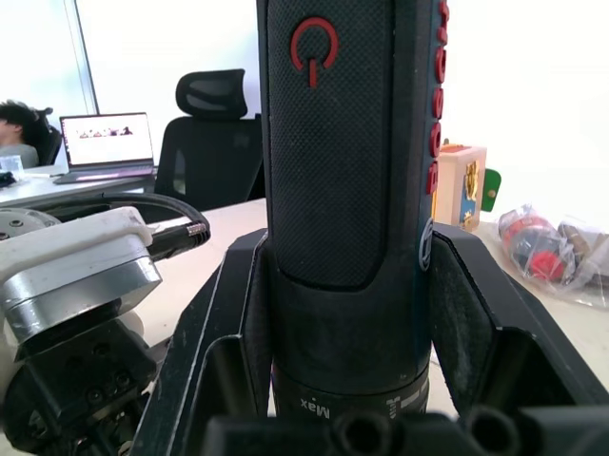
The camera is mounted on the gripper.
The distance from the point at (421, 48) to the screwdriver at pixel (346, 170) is 24 millimeters.
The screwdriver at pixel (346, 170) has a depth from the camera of 68 millimeters.
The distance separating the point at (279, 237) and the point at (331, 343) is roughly 25 millimeters.
